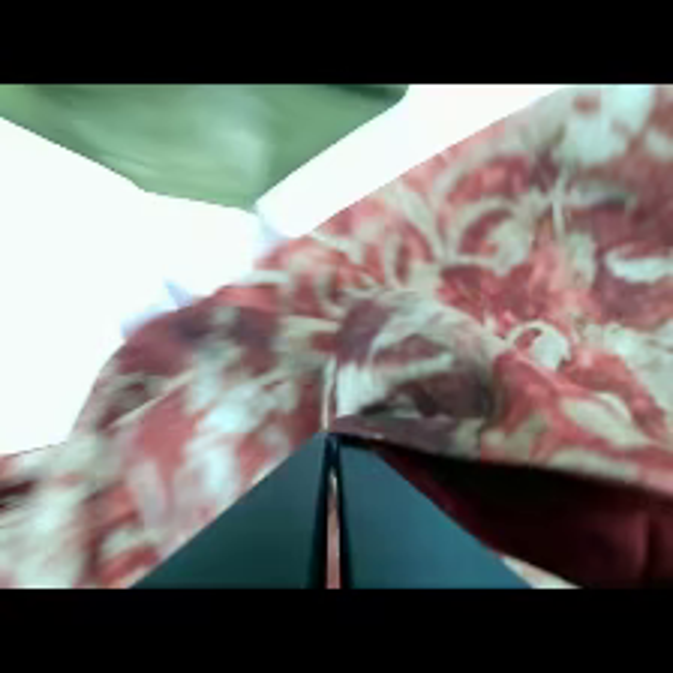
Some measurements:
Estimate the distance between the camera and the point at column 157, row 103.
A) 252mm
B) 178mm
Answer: A
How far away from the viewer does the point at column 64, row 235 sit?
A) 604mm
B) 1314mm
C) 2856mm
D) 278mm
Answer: D
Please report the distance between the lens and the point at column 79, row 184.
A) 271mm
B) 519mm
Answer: A
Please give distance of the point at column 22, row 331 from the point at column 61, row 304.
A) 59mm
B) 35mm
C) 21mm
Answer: C
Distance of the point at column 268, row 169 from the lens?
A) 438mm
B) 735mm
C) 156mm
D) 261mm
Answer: D
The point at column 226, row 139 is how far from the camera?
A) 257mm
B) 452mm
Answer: A
